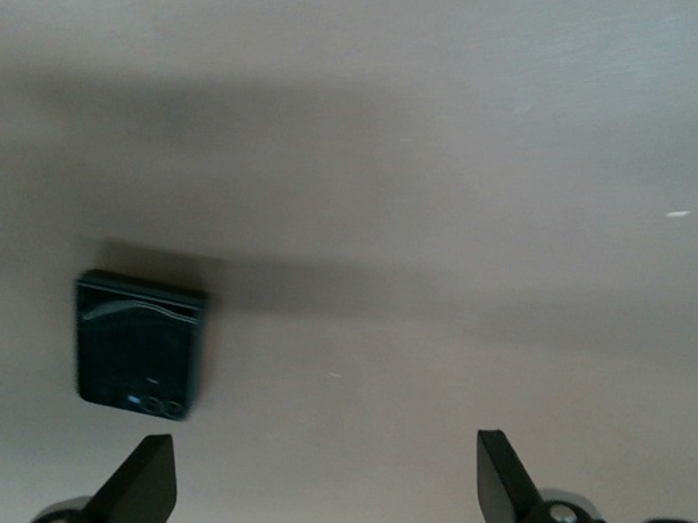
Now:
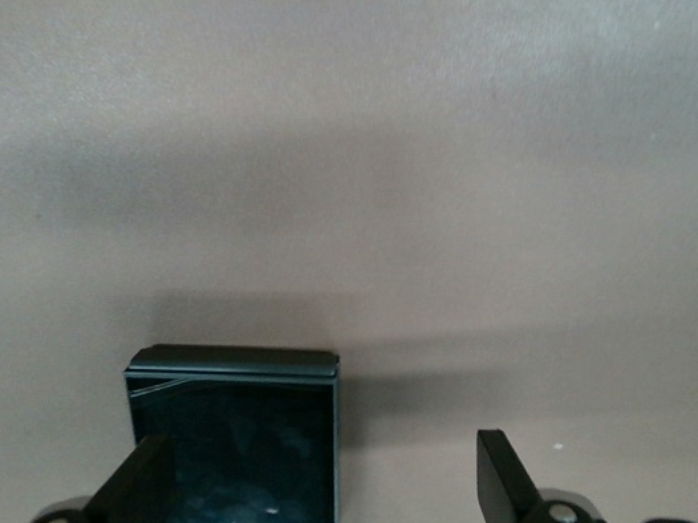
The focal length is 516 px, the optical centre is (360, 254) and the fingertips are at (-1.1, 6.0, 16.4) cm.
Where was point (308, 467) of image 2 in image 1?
[178, 358]
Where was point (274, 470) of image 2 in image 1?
[157, 357]
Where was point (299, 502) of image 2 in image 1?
[170, 378]
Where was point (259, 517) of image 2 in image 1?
[145, 383]
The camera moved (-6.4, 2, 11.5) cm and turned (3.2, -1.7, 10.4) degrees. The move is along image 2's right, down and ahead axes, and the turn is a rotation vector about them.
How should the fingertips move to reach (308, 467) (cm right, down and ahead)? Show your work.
In image 1: (178, 358)
Lens distortion: small
Corrected for the turn = (178, 358) rotated by (-3.2, 1.7, -10.4) degrees = (217, 417)
Disparity in x = 217 - 308 = -91 px
Pixels from centre = 217 - 360 = -143 px
Depth = (focal length × move right - pixels from centre × move ahead) / disparity = (516 × (-6.4) - (-143) × 11.5) / (-91) = (-3302.4 - (-1644.5)) / (-91) = -1657.9 / (-91) = 18.2 cm
Right of the camera = (x - centre x) × depth / focal length = (308 - 360) × 18.2 / 516 = -1.8 cm
Down from the camera = (y - centre y) × depth / focal length = (467 - 254) × 18.2 / 516 = 7.5 cm
From the fingertips = (right, down, depth) - fingertips = (-1.8, 7.5, 18.2) - (-1.1, 6.0, 16.4) = (-0.7, 1.5, 1.8) cm
Would the fingertips close on that exact spot? no
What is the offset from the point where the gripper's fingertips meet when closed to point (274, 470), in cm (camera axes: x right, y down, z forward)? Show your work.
In image 1: (157, 357)
Lens distortion: small
Corrected for the turn = (157, 357) rotated by (-3.2, 1.7, -10.4) degrees = (196, 420)
Disparity in x = 196 - 274 = -78 px
Pixels from centre = 196 - 360 = -164 px
Depth = (focal length × move right - pixels from centre × move ahead) / disparity = (516 × (-6.4) - (-164) × 11.5) / (-78) = (-3302.4 - (-1886)) / (-78) = -1416.4 / (-78) = 18.2 cm
Right of the camera = (x - centre x) × depth / focal length = (274 - 360) × 18.2 / 516 = -3.0 cm
Down from the camera = (y - centre y) × depth / focal length = (470 - 254) × 18.2 / 516 = 7.6 cm
From the fingertips = (right, down, depth) - fingertips = (-3.0, 7.6, 18.2) - (-1.1, 6.0, 16.4) = (-1.9, 1.6, 1.8) cm
Would the fingertips close on that exact spot? no
